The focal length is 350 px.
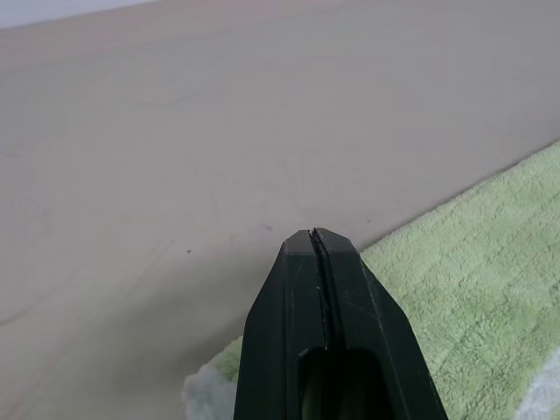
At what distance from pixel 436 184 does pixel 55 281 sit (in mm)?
196

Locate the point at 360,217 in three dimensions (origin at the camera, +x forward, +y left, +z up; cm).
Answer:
(17.2, -4.0, -0.3)

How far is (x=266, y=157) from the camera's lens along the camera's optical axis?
0.217 metres

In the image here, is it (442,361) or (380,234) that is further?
(380,234)

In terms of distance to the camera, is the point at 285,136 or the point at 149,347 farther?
the point at 285,136

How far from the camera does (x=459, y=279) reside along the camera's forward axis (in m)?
0.135

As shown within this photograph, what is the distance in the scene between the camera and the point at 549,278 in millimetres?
133

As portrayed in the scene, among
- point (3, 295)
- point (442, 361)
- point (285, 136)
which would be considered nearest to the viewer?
point (442, 361)

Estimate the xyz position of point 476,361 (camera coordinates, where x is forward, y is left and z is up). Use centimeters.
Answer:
(11.3, -6.5, -5.0)

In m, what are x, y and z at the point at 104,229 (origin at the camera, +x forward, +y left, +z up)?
(0.181, 0.093, -0.010)

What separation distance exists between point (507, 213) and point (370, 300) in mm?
125

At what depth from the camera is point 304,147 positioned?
222mm

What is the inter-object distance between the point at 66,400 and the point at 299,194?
135 mm

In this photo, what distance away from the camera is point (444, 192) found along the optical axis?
0.586 ft

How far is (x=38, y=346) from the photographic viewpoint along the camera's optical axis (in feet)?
0.449

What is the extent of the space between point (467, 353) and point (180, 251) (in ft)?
0.415

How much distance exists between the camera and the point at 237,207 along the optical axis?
186mm

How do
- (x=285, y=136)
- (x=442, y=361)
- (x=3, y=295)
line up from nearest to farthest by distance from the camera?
(x=442, y=361), (x=3, y=295), (x=285, y=136)

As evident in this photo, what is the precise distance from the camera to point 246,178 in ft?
0.667

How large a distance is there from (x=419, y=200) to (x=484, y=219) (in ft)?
0.102

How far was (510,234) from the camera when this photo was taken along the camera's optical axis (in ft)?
0.488

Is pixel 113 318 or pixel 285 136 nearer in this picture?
pixel 113 318
